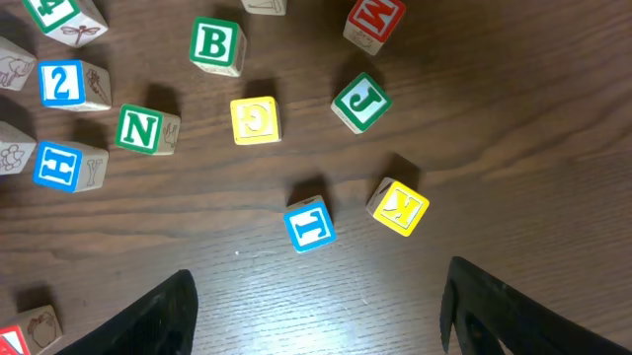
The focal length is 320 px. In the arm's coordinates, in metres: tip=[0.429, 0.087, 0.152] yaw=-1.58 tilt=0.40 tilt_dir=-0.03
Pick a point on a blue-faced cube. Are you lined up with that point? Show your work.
Blue-faced cube: pixel (308, 220)
Spot straight below the gripper: (312, 221)
Gap right in the picture: about -0.003 m
Gap up in the picture: about 0.001 m
Picture right, in the arm's axes = (cos(yaw), sin(yaw)) = (cos(-1.58), sin(-1.58)) = (-0.009, -1.000)
Picture up, in the arm's axes = (-sin(yaw), cos(yaw)) = (1.000, -0.009)
Move = gap right * picture right + gap up * picture up = -0.003 * (-0.009, -1.000) + 0.001 * (1.000, -0.009) = (0.001, 0.003) m
Target = tip + move = (0.429, 0.087) + (0.001, 0.003) = (0.430, 0.090) m
Length of the move = sqrt(0.001^2 + 0.003^2) = 0.003 m
Lined up (within 0.02 m)? 0.003 < 0.02, so yes
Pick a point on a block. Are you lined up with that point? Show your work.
Block: pixel (218, 38)
Spot straight below the gripper: (312, 221)
Gap right in the picture: about -0.063 m
Gap up in the picture: about 0.123 m
Picture right, in the arm's axes = (cos(yaw), sin(yaw)) = (cos(-1.58), sin(-1.58)) = (-0.009, -1.000)
Picture up, in the arm's axes = (-sin(yaw), cos(yaw)) = (1.000, -0.009)
Move = gap right * picture right + gap up * picture up = -0.063 * (-0.009, -1.000) + 0.123 * (1.000, -0.009) = (0.124, 0.062) m
Target = tip + move = (0.429, 0.087) + (0.124, 0.062) = (0.553, 0.149) m
Length of the move = sqrt(0.124^2 + 0.062^2) = 0.139 m
Lined up (within 0.02 m)? 0.139 >= 0.02, so no
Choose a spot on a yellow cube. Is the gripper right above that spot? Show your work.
Yellow cube: pixel (253, 111)
Spot straight below the gripper: (312, 221)
Gap right in the picture: about -0.041 m
Gap up in the picture: about 0.075 m
Picture right, in the arm's axes = (cos(yaw), sin(yaw)) = (cos(-1.58), sin(-1.58)) = (-0.009, -1.000)
Picture up, in the arm's axes = (-sin(yaw), cos(yaw)) = (1.000, -0.009)
Move = gap right * picture right + gap up * picture up = -0.041 * (-0.009, -1.000) + 0.075 * (1.000, -0.009) = (0.075, 0.040) m
Target = tip + move = (0.429, 0.087) + (0.075, 0.040) = (0.504, 0.127) m
Length of the move = sqrt(0.075^2 + 0.040^2) = 0.085 m
Lined up (within 0.02 m)? 0.085 >= 0.02, so no
